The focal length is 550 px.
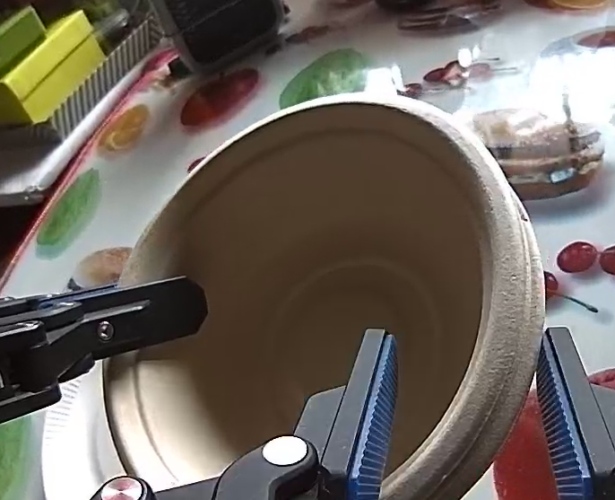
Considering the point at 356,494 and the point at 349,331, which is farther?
the point at 349,331

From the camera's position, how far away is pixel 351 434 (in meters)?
0.09

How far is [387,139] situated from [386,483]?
0.10 m

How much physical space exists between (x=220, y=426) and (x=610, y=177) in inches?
8.86

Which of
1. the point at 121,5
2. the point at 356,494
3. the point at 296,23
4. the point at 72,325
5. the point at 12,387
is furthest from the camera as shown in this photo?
the point at 121,5

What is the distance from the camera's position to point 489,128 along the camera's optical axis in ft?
1.04

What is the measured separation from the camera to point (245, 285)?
19.2cm

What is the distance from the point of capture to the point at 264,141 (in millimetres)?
180

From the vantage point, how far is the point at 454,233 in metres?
0.15

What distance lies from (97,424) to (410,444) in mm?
218

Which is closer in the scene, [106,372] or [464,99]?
[106,372]

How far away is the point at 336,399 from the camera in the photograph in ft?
0.33

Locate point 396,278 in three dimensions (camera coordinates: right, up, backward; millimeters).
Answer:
(28, -9, -172)

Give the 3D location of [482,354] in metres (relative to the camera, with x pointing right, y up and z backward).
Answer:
(0.033, -0.021, -0.103)

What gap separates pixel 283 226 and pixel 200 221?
2.9 cm

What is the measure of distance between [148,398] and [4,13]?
1004mm

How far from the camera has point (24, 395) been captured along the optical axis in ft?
0.37

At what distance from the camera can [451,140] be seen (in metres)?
0.13

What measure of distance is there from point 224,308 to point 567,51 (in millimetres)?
301

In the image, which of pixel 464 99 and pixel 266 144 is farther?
pixel 464 99

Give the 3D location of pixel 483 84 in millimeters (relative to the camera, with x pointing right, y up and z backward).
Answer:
(117, 113, -350)

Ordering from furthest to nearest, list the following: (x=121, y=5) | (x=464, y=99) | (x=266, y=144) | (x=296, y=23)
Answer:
(x=121, y=5) > (x=296, y=23) > (x=464, y=99) > (x=266, y=144)

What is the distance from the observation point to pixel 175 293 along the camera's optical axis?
0.556 ft
